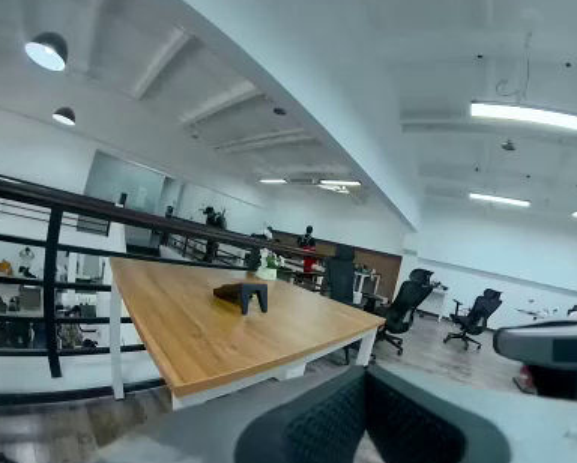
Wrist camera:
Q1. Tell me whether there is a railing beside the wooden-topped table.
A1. Yes, there is.

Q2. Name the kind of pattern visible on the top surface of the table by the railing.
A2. Wood grain

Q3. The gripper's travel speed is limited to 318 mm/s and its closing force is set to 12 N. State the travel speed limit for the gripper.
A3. The travel speed limit is 318 mm/s.

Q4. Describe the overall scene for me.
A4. This is a bright, open indoor workspace with white walls, a sloped white ceiling and hanging lights. A table with a wooden top stands beside a dark railing, with a dark object and a small plant on it. Black office chairs sit on the wood-look floor behind it, and gripper jaws show at the bottom of the view.

Q5. Which sits in front relative to the camera, the point located at (242, 296) or the surface at (543, 184)?
A5. point located at (242, 296)

Q6. i need the depth for the surface at (380, 164)
[centimeters] Round it. Just the number.
A6. 299

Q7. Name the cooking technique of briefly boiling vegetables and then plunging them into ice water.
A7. Blanching

Q8. Tell me: the surface at (469, 363) or the surface at (483, 214), which is nearer the camera?
A8. surface at (469, 363)

